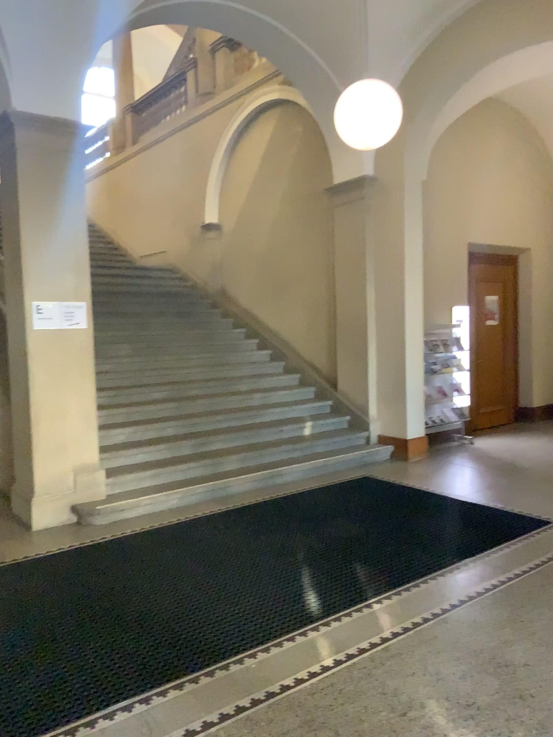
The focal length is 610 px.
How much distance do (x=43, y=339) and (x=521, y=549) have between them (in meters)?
3.91

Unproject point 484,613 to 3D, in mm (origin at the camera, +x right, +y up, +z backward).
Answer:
(1113, -1349, -3270)

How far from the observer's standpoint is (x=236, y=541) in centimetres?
447

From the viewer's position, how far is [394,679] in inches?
106

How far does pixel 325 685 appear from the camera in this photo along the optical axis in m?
2.68

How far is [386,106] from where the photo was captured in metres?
4.57

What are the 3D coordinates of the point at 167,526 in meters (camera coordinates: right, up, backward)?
(-0.86, -1.32, -4.87)

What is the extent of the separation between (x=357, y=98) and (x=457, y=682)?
3.85 metres

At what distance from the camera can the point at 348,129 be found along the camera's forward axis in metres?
4.61

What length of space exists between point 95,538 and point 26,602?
1.08 metres

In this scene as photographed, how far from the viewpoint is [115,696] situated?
8.53ft

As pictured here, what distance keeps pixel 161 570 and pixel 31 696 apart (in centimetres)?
140

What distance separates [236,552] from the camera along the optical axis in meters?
4.24

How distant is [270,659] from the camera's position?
2.89m

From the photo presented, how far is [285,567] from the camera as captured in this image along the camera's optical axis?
156 inches

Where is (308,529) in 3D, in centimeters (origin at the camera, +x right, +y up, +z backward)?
(25, -129, -468)

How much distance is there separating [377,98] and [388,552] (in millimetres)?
3279
